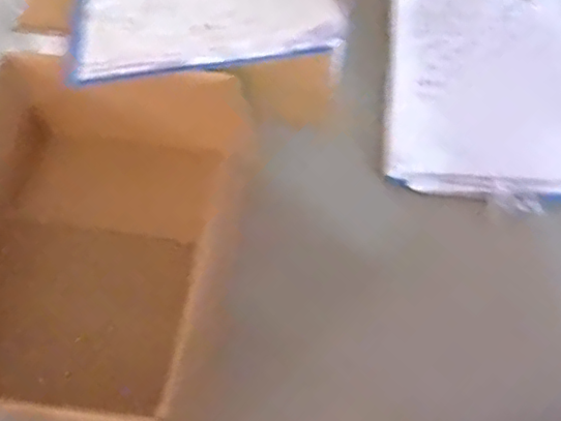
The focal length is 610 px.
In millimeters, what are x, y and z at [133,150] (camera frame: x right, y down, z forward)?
(-155, -64, 646)

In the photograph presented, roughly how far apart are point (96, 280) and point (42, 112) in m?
0.18

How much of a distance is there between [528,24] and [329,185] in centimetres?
32.6

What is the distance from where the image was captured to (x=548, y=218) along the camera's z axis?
63.3 centimetres

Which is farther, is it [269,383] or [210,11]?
[269,383]

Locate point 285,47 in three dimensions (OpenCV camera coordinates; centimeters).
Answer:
(0.4, -13.2, 48.3)

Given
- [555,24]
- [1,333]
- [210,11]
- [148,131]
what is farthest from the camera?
[555,24]

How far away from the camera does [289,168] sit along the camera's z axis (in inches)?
25.66

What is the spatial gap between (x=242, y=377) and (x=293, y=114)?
289 millimetres

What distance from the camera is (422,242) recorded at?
0.64 metres

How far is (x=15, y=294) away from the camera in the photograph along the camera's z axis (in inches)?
23.74

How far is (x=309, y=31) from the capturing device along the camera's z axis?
487mm

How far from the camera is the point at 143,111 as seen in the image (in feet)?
2.09

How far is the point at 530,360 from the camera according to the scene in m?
0.61

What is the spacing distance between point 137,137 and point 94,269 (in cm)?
14.5

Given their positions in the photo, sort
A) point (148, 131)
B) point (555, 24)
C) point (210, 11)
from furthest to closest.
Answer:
point (555, 24)
point (148, 131)
point (210, 11)

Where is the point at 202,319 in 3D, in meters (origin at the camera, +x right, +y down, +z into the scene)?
(-0.084, 0.117, 0.672)

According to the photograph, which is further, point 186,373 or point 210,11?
point 186,373

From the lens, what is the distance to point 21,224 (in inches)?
24.14

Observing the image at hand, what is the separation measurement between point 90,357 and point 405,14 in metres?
0.53

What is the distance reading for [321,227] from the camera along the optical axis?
26.01 inches

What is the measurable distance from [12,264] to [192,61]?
282 mm
